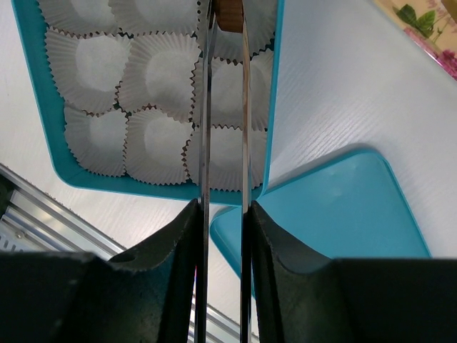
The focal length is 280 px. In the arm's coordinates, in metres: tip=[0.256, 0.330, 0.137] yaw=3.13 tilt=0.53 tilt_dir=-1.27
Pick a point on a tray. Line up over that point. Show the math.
Tray: at (29, 19)
Spot straight below the gripper: (249, 144)
Offset right in the image ≈ -0.158 m
Offset up in the image ≈ 0.099 m
Image right, in the arm's axes = (cos(yaw), sin(yaw)) = (cos(3.13), sin(3.13)) = (-1.000, 0.012)
Image up, in the arm's axes = (-sin(yaw), cos(yaw)) = (-0.012, -1.000)
Move = offset right × image right + offset up × image up = -0.158 × (-1.000, 0.012) + 0.099 × (-0.012, -1.000) = (0.157, -0.101) m
Target = tip + move = (0.256, 0.330) + (0.157, -0.101) = (0.413, 0.229) m
Distance to move = √(0.157² + (-0.101)²) = 0.187 m
Lined up to begin with (within 0.02 m)? 0.187 ≥ 0.02, so no
